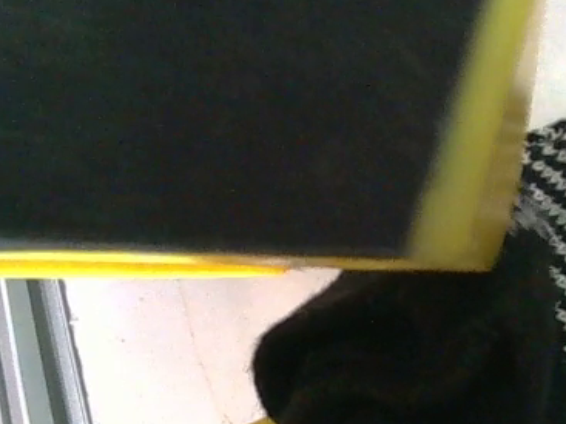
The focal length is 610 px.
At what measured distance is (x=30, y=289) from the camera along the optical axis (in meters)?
0.232

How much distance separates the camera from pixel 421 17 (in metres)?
0.045

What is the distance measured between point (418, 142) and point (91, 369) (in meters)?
0.181

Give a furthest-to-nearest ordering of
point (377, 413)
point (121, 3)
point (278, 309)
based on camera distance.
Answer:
point (278, 309) → point (377, 413) → point (121, 3)

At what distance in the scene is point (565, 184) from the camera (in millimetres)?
114

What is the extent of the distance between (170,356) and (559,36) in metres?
0.131

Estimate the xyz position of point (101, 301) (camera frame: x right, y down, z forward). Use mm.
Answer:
(-60, 30, 202)

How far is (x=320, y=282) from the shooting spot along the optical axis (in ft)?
0.484

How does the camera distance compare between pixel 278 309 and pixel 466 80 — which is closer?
pixel 466 80

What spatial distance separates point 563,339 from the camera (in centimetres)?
11.0

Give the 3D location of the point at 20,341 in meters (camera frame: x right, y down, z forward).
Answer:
(-0.098, 0.049, 0.230)

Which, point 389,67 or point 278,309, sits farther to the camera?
point 278,309

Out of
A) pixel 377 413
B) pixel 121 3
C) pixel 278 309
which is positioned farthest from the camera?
pixel 278 309

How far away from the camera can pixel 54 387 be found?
0.213m

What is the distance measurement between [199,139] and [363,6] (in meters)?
0.016

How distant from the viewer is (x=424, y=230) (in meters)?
0.046

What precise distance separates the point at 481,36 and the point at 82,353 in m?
0.188

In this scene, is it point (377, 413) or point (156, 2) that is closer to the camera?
point (156, 2)

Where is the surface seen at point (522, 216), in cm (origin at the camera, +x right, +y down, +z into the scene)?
(4.7, 0.1, 11.8)

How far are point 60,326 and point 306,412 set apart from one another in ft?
0.518

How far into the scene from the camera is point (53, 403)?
21.2cm

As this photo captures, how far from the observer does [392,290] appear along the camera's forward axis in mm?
87

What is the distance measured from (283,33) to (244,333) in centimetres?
12.9
